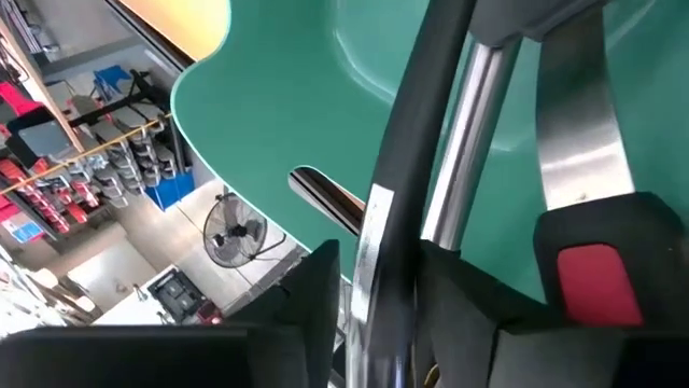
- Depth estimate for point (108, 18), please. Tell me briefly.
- Point (108, 18) appears at a camera distance of 2619 mm.
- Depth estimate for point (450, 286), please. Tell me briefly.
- Point (450, 286) appears at a camera distance of 76 mm.
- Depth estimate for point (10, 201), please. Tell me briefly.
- Point (10, 201) appears at a camera distance of 2292 mm.
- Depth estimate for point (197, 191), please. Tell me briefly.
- Point (197, 191) appears at a camera distance of 3540 mm.
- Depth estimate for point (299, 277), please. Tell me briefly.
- Point (299, 277) appears at a camera distance of 79 mm.
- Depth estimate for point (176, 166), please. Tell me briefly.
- Point (176, 166) appears at a camera distance of 3398 mm.
